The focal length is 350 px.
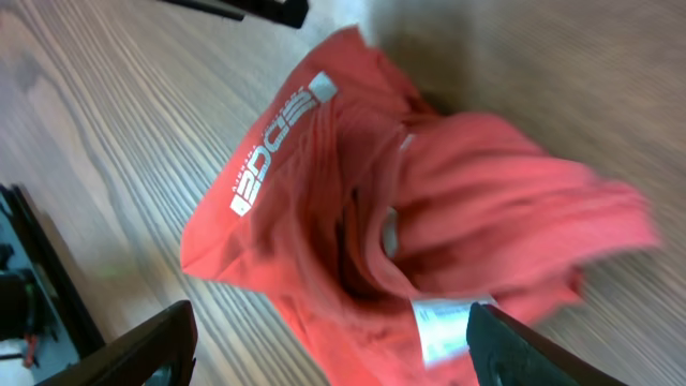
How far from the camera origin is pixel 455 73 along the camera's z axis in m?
0.22

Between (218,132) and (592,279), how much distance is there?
10.89 inches

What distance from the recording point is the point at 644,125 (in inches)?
7.08

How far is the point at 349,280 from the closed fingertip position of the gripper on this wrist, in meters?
0.07

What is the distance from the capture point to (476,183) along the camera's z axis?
15.2 centimetres

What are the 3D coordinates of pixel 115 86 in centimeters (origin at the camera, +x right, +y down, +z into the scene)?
(-22.5, -10.6, 34.5)

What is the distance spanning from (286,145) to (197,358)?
21.6cm

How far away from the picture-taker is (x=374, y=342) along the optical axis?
16.0 centimetres

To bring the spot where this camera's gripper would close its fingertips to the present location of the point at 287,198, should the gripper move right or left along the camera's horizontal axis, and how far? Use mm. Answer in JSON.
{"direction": "left", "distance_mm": 26}

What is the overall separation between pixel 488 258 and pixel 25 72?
538 mm

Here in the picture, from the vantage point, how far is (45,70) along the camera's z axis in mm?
393

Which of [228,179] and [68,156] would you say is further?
[68,156]

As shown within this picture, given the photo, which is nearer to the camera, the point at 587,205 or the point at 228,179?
the point at 587,205

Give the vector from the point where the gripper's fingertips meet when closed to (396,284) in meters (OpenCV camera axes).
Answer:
(0.024, 0.004, 0.052)

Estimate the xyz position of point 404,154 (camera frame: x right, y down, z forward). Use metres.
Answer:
(0.030, -0.017, 0.163)

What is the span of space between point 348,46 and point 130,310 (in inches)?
12.00

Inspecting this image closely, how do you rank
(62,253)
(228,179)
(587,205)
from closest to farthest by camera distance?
(587,205)
(228,179)
(62,253)

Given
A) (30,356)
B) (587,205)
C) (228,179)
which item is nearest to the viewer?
(587,205)

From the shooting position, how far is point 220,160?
0.29 m

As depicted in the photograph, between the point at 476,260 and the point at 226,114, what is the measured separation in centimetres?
22.5

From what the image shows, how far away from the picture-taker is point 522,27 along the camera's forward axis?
205 mm

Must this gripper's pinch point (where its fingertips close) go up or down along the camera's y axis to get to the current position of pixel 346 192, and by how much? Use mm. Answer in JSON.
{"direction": "up", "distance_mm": 35}

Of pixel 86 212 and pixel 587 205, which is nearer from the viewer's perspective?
pixel 587 205

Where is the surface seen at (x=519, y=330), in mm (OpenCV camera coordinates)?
(39, 30, 75)

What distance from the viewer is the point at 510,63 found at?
206mm

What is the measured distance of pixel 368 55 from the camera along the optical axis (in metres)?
0.19
